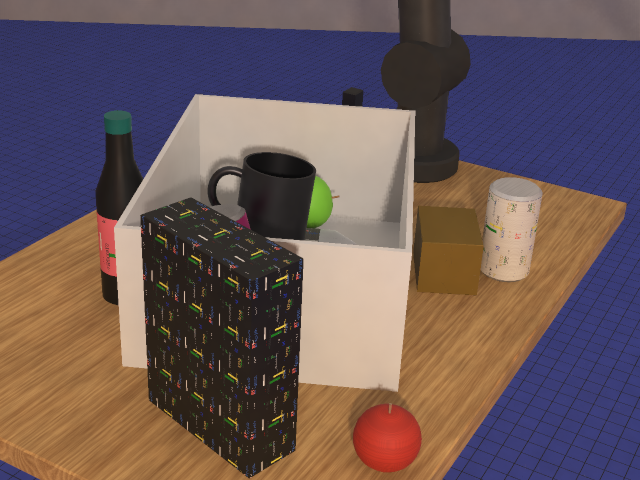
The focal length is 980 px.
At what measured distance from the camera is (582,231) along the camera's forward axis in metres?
1.41

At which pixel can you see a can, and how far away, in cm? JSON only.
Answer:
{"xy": [510, 229], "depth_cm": 122.9}

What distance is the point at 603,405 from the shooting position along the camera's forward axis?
2180 mm

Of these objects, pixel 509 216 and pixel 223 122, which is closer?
pixel 509 216

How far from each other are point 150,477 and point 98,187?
1.185 ft

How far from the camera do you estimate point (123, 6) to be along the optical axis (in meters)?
4.57

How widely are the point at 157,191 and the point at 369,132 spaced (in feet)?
1.10

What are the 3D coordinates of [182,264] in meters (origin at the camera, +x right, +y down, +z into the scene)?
(-0.124, 0.022, 0.891)

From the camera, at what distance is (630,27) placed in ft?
15.46

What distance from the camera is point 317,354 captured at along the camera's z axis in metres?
1.04

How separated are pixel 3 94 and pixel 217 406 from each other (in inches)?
121.40

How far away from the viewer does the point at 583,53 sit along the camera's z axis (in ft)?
14.82

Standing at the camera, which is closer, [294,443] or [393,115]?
[294,443]

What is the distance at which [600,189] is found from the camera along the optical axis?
319.7 cm

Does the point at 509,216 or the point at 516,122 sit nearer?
the point at 509,216

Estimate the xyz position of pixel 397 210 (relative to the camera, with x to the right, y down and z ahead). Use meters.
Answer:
(0.109, -0.042, 1.389)

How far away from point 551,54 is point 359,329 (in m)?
3.73

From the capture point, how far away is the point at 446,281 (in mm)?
1227

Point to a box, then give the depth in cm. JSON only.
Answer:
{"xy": [222, 332], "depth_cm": 87.8}
